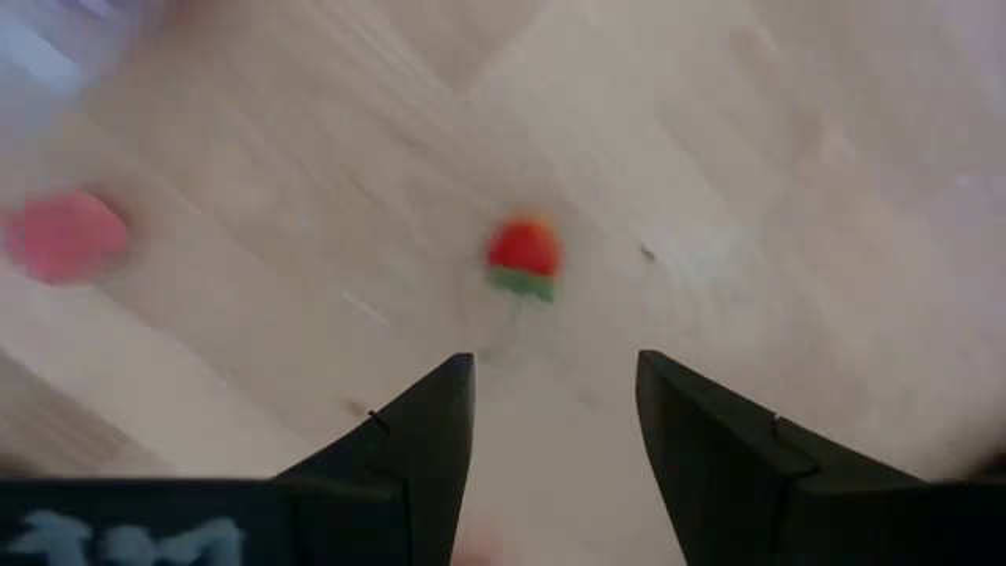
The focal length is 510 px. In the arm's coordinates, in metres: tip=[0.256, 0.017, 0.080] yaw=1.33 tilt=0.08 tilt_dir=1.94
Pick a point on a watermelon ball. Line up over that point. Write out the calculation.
Watermelon ball: at (525, 250)
Spot straight below the gripper: (517, 265)
Offset right in the picture ≈ 0.003 m
Offset up in the picture ≈ 0.005 m
Picture right, in the arm's axes = (cos(yaw), sin(yaw)) = (cos(1.33), sin(1.33)) = (0.238, 0.971)
Picture up, in the arm's axes = (-sin(yaw), cos(yaw)) = (-0.971, 0.238)
Move = offset right × picture right + offset up × picture up = 0.003 × (0.238, 0.971) + 0.005 × (-0.971, 0.238) = (-0.004, 0.004) m
Goal = tip + move = (0.256, 0.017) + (-0.004, 0.004) = (0.252, 0.021) m
Length of the move = √((-0.004)² + 0.004²) = 0.006 m
Lined up before the move (within 0.02 m)? 0.006 < 0.02, so yes
